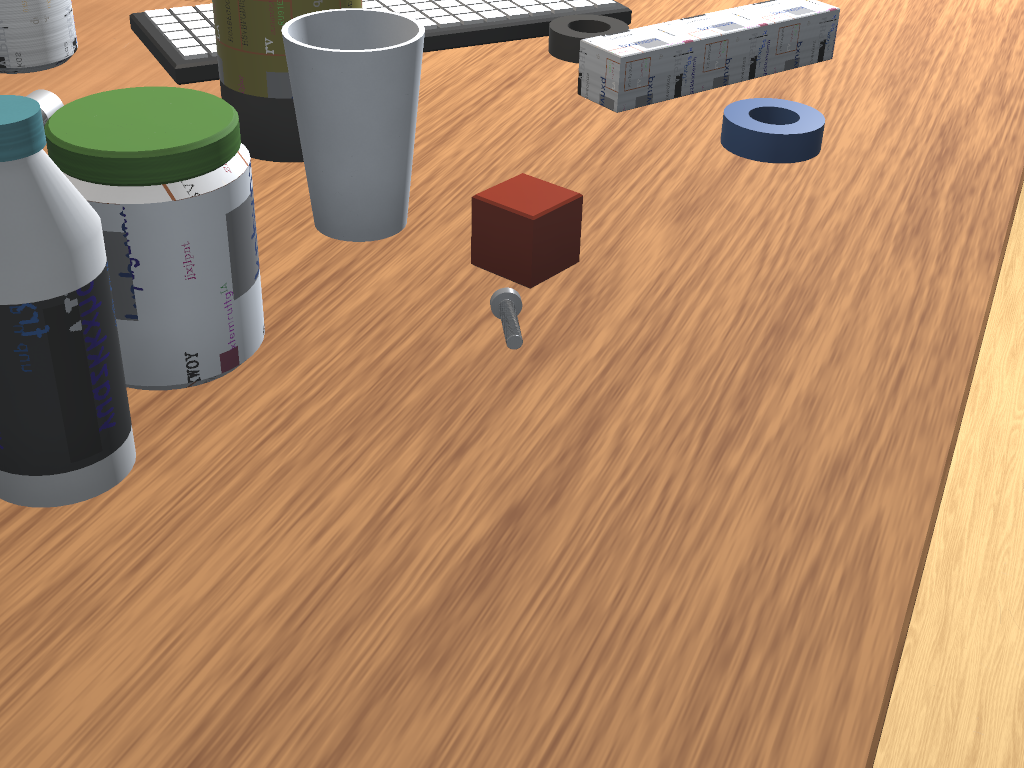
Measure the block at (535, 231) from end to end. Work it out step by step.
True size: about 5.6 cm
Endpoints: (471, 227), (580, 234)
Apparent size = sqrt((580 - 471)^2 + (234 - 227)^2) = 109 px
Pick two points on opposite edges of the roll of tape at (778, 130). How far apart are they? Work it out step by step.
True size: about 6.2 cm
Endpoints: (722, 124), (822, 136)
Apparent size = sqrt((822 - 722)^2 + (136 - 124)^2) = 101 px
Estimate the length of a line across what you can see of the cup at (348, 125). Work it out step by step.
True size: about 6.1 cm
Endpoints: (299, 134), (416, 114)
Apparent size = sqrt((416 - 299)^2 + (134 - 114)^2) = 119 px
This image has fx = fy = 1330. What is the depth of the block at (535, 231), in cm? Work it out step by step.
Depth = focal length * true size / apparent size = 1330 * 5.6 / 109 = 68.3 cm
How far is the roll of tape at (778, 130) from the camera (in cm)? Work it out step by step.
Depth = focal length * true size / apparent size = 1330 * 6.2 / 101 = 81.6 cm
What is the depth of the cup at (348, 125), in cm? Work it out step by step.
Depth = focal length * true size / apparent size = 1330 * 6.1 / 119 = 68.2 cm
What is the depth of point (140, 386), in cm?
57.5
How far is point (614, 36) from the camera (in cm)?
89.8
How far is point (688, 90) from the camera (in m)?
0.914
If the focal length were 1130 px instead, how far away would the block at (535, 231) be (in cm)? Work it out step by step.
Depth = focal length * true size / apparent size = 1130 * 5.6 / 109 = 58.1 cm
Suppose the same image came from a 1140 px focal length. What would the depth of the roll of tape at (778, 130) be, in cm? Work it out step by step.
Depth = focal length * true size / apparent size = 1140 * 6.2 / 101 = 70.0 cm
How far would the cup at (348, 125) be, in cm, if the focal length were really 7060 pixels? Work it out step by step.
Depth = focal length * true size / apparent size = 7060 * 6.1 / 119 = 361.9 cm
